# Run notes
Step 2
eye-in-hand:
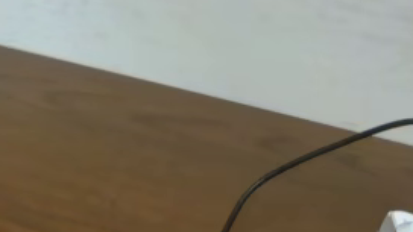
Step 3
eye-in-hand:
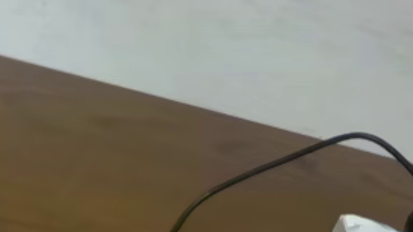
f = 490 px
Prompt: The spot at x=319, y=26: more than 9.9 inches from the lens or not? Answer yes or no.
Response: Yes.

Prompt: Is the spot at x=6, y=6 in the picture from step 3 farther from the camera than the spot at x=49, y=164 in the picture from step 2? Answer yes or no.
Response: Yes.

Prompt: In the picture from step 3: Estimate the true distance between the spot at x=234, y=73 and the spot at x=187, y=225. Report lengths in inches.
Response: 10.4 inches.

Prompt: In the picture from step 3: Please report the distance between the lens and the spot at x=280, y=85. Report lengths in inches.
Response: 24.0 inches.

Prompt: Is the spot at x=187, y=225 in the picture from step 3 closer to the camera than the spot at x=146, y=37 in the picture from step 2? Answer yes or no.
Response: Yes.

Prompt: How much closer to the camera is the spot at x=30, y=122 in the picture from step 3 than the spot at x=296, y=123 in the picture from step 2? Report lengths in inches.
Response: 3.8 inches.

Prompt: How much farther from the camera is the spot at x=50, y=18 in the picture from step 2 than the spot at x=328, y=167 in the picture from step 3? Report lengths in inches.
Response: 3.2 inches.

